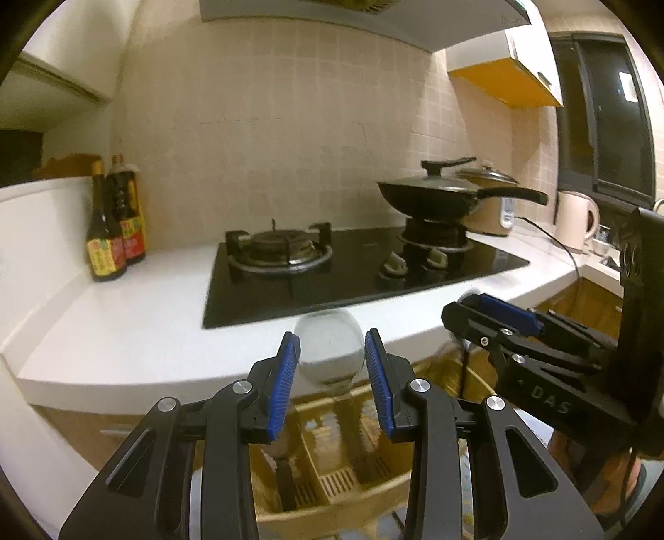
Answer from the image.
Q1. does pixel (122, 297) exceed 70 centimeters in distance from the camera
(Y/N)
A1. N.

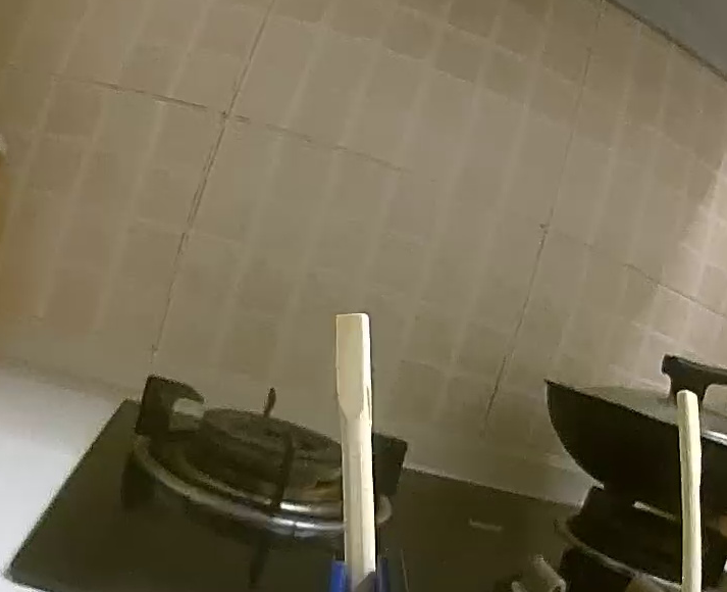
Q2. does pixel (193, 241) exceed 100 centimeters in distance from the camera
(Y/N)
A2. N.

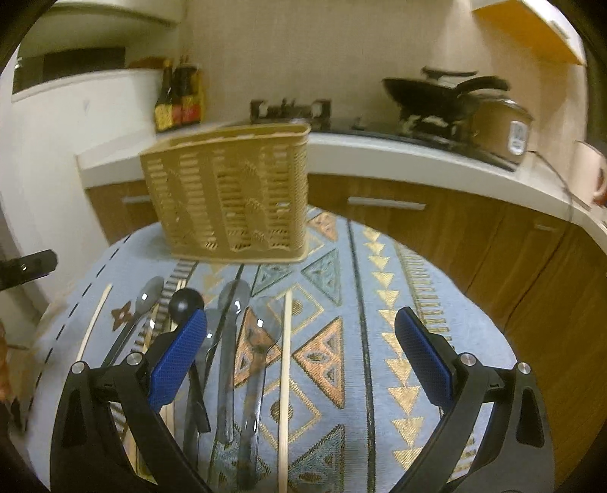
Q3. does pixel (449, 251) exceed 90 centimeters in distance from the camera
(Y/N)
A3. N.

